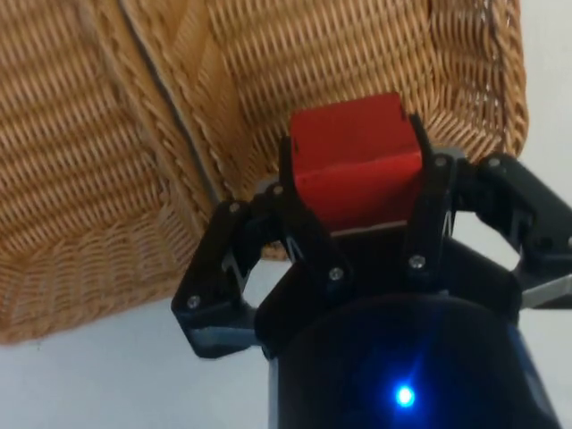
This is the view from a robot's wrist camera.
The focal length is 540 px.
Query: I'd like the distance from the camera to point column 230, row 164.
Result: 33.0 cm
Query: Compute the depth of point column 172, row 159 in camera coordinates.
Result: 31.3 cm
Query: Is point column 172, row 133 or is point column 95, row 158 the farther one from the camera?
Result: Point column 95, row 158
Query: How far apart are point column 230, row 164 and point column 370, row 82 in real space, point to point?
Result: 10.8 cm
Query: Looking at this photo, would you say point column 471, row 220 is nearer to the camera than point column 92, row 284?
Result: Nope
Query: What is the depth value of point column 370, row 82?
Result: 35.6 cm
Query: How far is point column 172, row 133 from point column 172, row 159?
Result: 1.6 cm
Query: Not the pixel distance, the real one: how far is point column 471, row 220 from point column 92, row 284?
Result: 29.7 cm
